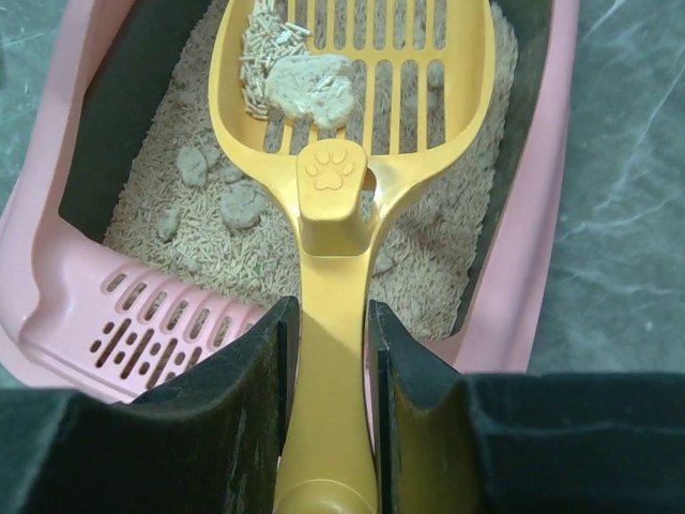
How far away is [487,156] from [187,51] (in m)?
0.221

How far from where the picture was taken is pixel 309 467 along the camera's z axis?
0.381 ft

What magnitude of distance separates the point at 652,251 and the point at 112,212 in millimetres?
352

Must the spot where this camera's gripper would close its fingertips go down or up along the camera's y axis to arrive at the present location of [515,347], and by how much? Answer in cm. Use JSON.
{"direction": "down", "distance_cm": 2.4}

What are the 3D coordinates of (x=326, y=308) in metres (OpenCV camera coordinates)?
(-0.004, 0.015, 0.132)

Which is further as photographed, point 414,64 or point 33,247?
point 33,247

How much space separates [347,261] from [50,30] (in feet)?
1.219

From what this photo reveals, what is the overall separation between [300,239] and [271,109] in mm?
75

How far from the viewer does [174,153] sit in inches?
12.10

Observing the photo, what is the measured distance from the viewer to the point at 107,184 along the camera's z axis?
11.53 inches

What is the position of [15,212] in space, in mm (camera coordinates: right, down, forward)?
(-159, -22, 227)

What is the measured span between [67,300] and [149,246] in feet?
0.258

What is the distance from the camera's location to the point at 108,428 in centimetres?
4.0

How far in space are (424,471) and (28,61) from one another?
0.431m

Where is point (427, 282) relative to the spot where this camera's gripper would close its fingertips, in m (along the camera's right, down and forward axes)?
(0.054, -0.003, 0.135)

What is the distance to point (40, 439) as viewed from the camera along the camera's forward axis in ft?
0.109

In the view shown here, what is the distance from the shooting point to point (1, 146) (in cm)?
33.9

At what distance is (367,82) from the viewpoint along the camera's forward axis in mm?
186

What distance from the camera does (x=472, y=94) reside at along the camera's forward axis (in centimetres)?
16.8

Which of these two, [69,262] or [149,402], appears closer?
[149,402]

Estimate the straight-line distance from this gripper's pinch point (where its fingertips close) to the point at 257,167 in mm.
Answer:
54

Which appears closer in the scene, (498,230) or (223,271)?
(498,230)

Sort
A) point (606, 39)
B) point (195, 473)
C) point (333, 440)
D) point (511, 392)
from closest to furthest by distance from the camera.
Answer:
point (511, 392)
point (195, 473)
point (333, 440)
point (606, 39)

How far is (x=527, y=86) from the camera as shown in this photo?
0.281m

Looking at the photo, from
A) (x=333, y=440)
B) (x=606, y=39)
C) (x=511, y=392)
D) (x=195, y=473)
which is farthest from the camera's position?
(x=606, y=39)

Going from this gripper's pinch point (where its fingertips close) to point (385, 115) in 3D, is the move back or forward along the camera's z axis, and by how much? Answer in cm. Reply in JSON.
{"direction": "forward", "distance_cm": 4.2}

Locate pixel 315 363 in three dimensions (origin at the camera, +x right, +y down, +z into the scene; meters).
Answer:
(-0.007, 0.029, 0.126)
